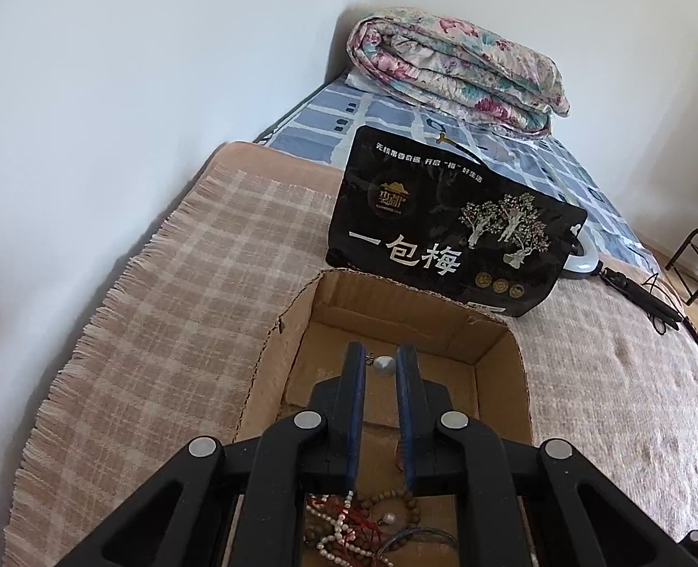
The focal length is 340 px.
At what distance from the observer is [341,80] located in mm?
968

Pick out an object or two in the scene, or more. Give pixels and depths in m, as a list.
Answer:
- folded floral quilt (460, 68): 0.842 m

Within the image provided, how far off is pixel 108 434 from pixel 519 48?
4.006ft

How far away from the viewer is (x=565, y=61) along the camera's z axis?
3.443ft

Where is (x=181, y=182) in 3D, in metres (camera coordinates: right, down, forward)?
(-0.207, -0.120, 0.368)

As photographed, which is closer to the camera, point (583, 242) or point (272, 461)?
point (272, 461)

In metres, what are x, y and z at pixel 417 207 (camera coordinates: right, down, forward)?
(0.060, -0.067, 0.292)

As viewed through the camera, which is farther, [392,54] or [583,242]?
[392,54]

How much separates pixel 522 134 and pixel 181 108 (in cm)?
104.7

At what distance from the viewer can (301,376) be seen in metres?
0.245

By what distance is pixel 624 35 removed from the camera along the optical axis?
84.2 cm

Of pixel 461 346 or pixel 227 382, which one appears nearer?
pixel 227 382

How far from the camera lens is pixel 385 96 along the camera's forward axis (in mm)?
932

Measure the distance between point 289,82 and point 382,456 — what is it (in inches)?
27.42

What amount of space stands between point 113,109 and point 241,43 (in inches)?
9.78

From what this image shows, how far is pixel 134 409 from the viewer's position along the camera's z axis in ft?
0.646

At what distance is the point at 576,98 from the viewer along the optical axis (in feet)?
3.793

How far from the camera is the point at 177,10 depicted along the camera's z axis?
0.210 metres
